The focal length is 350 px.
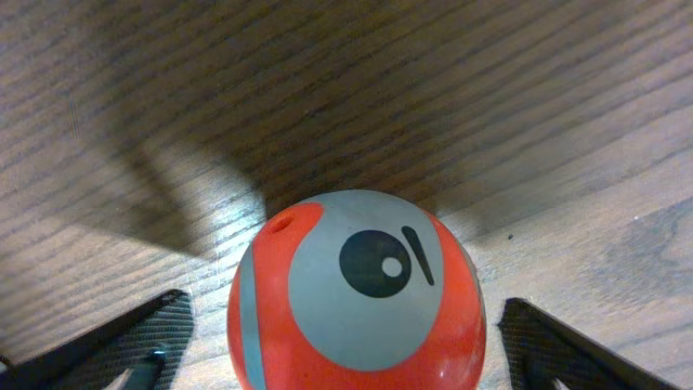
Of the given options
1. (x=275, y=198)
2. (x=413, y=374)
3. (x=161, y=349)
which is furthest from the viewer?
(x=275, y=198)

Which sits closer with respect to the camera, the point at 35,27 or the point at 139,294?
the point at 35,27

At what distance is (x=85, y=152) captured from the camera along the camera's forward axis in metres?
0.099

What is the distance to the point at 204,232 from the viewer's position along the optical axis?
109 millimetres

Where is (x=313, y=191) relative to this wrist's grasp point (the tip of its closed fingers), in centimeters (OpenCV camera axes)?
(-0.9, -3.6, 1.1)

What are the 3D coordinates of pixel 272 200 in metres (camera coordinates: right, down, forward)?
(-0.021, 0.002, 0.106)

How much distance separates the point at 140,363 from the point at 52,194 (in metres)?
0.061

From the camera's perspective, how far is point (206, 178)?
0.337 feet

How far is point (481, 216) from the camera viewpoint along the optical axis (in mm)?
111

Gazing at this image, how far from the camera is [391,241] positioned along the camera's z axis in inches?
2.71

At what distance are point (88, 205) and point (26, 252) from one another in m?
0.028

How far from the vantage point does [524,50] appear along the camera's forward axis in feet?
0.306

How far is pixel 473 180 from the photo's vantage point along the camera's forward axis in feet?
0.349

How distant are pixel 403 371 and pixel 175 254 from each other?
82 mm

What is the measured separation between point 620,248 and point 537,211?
0.035 m

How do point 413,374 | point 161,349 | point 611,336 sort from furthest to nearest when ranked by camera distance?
point 611,336
point 161,349
point 413,374

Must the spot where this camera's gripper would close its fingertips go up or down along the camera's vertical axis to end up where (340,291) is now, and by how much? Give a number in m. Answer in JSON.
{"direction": "up", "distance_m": 0.017}

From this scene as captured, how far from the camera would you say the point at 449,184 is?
0.349ft

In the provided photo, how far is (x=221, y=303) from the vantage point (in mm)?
119

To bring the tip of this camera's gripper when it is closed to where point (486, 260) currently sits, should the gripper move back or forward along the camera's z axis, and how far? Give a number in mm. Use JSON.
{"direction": "forward", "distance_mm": 22}

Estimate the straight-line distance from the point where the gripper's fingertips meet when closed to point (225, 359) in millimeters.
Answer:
60

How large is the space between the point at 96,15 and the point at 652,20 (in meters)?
0.143

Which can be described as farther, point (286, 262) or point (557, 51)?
point (557, 51)

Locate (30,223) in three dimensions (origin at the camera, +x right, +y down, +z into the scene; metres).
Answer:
(-0.095, 0.009, 0.106)

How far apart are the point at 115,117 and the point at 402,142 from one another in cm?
8.0

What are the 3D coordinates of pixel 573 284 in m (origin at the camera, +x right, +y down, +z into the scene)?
(0.080, 0.032, 0.122)

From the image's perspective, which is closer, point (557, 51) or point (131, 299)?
point (557, 51)
